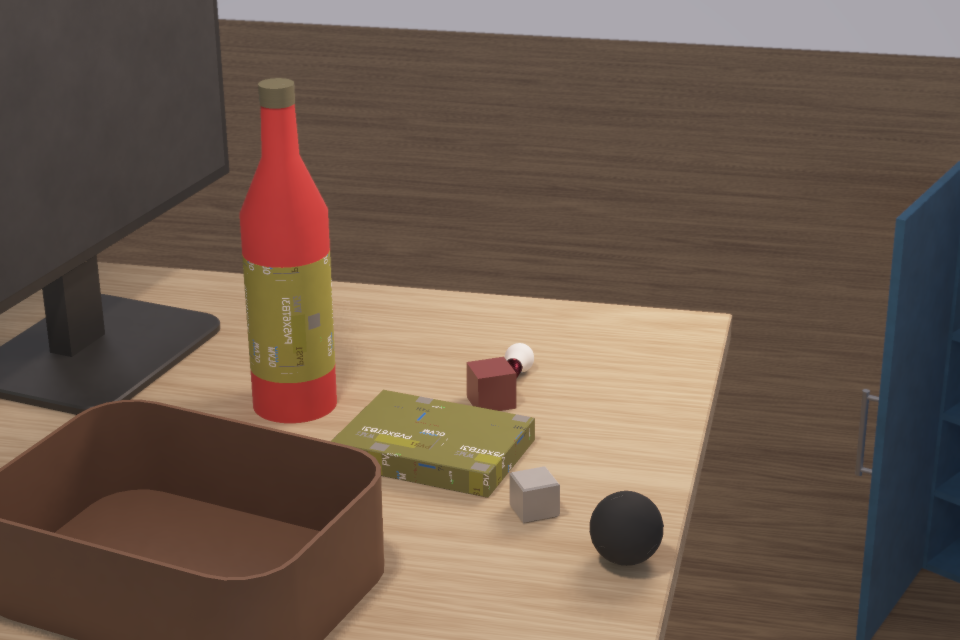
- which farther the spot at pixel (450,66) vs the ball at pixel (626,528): The spot at pixel (450,66).
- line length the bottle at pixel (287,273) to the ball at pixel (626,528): 1.3 ft.
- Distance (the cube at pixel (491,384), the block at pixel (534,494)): 0.6 ft.
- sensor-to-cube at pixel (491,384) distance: 5.2 ft.
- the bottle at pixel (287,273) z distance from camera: 5.0 ft.
